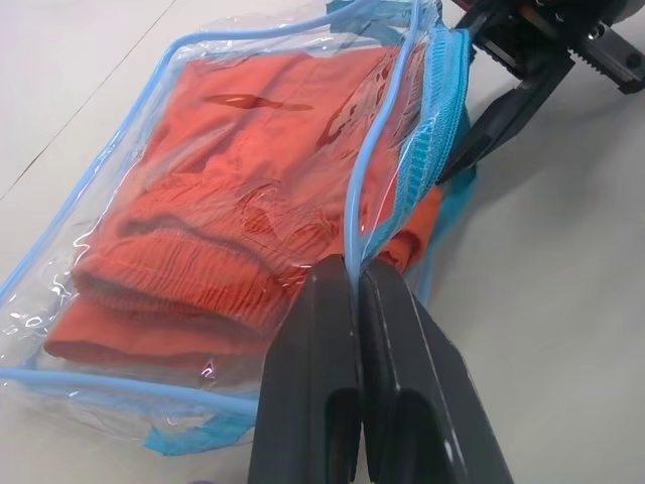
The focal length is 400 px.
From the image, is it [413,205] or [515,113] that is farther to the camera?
[515,113]

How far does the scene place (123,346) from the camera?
5.06 inches

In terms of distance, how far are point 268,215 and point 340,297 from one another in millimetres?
56

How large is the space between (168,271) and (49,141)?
27.1 cm

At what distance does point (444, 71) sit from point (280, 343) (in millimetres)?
94

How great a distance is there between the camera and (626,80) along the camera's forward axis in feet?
0.598

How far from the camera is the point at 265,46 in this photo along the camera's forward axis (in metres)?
0.193

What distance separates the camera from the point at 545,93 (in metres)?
0.167

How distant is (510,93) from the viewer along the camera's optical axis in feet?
0.557

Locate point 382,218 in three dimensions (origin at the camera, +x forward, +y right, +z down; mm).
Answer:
(93, 14, -6)

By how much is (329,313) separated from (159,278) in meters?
0.071

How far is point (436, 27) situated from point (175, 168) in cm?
11.1

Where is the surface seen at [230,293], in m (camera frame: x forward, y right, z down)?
(0.112, -0.026, 0.014)

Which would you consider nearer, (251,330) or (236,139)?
(251,330)

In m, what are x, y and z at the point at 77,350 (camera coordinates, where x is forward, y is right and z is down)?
(0.136, -0.084, 0.037)

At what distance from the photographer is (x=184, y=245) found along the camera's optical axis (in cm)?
12.3

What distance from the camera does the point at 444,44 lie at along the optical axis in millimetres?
125

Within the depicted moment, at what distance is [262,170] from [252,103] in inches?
1.86

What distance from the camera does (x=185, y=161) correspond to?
0.160 meters

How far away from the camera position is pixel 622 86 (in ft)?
0.616

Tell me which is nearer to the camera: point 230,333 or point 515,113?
point 230,333
